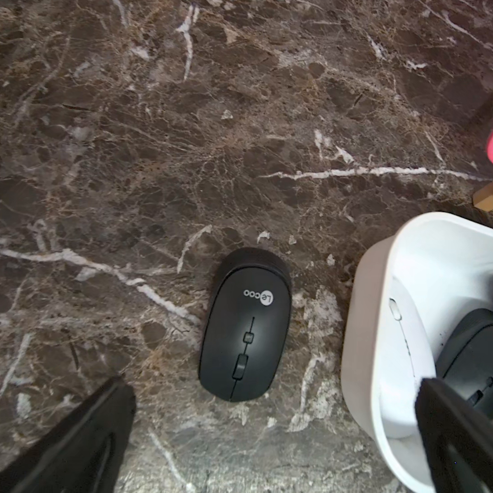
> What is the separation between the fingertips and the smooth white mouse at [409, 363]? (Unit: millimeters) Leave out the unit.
164
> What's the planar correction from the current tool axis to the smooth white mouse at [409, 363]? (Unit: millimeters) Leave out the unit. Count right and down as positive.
(97, 97)
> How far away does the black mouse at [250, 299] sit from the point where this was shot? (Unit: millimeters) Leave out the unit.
203
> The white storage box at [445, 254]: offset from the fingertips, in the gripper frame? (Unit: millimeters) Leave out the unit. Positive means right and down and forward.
(153, 59, 167)
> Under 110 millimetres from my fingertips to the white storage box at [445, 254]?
no
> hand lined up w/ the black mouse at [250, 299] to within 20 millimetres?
no
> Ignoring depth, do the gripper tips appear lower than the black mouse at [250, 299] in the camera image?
yes
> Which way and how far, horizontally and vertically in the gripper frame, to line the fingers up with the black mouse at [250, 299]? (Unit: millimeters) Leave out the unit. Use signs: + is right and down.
(-17, 47)
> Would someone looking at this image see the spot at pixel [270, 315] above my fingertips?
yes
